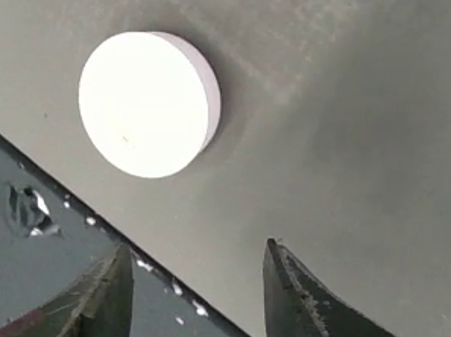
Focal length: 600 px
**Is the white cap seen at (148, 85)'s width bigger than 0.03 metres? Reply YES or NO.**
YES

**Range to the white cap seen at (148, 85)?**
0.161 metres

